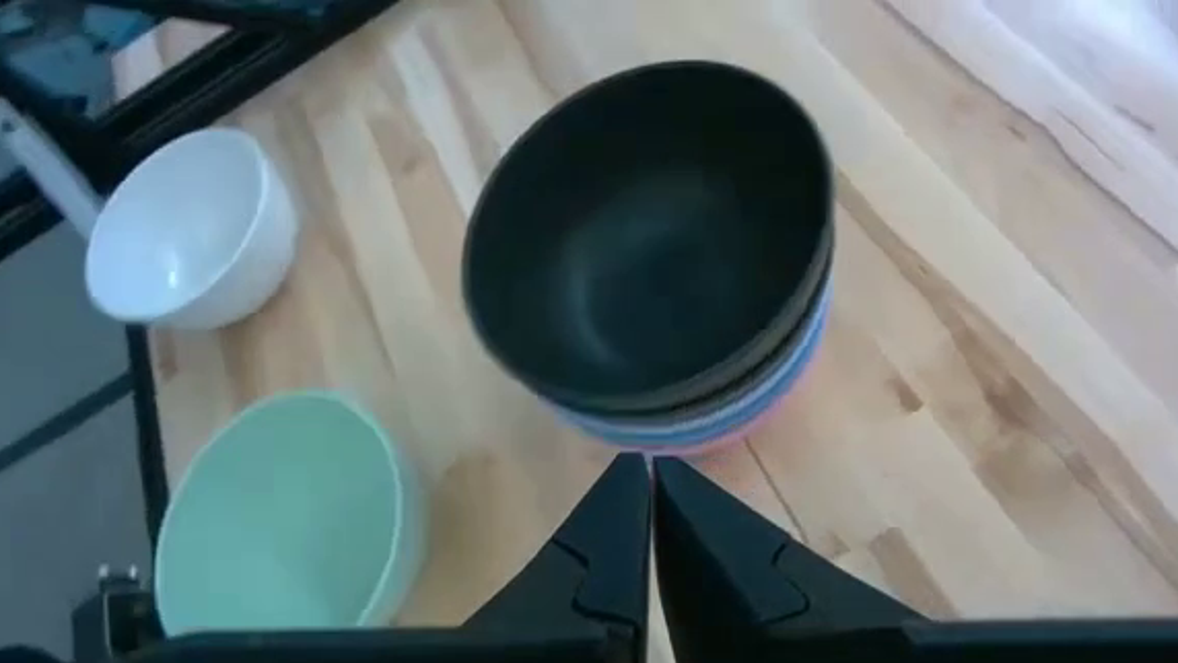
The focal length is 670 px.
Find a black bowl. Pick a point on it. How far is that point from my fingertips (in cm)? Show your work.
Where the fingertips would meet: at (666, 484), depth ≈ 10.9 cm
Black bowl: at (647, 227), depth ≈ 31.1 cm
Ahead = object depth - fingertip depth = 31.1 - 10.9 = 20.2 cm
Right of the fingertips ≈ 1.1 cm
Down from the fingertips ≈ -8.4 cm
Total distance = √(ahead² + right² + down²) = √(20.2² + 1.1² + (-8.4)²) = 21.9 cm
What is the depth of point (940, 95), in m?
0.400
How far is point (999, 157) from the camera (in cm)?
37.6
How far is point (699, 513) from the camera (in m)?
0.084
